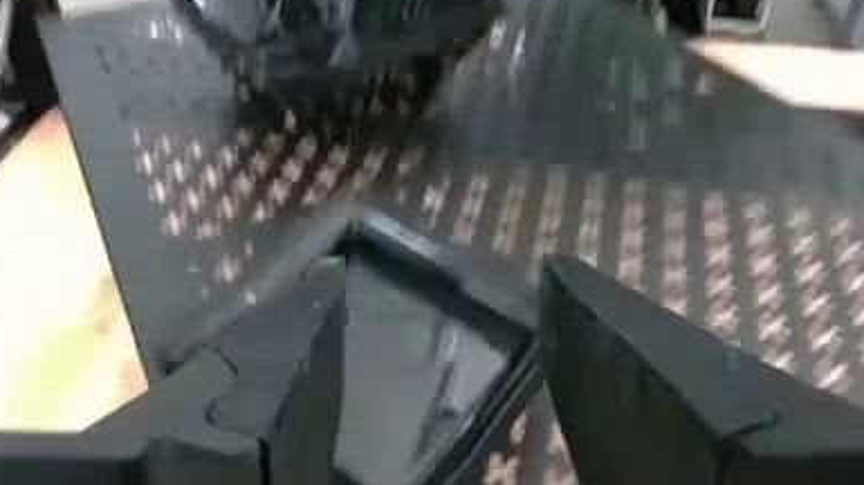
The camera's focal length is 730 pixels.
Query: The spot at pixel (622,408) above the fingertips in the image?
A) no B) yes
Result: A
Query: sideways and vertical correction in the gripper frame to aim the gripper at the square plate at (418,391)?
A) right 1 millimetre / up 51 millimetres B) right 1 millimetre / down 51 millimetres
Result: B
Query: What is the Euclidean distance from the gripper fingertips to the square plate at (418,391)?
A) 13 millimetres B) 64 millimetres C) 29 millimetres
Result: B
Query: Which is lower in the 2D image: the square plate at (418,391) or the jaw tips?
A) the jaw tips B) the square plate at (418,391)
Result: B
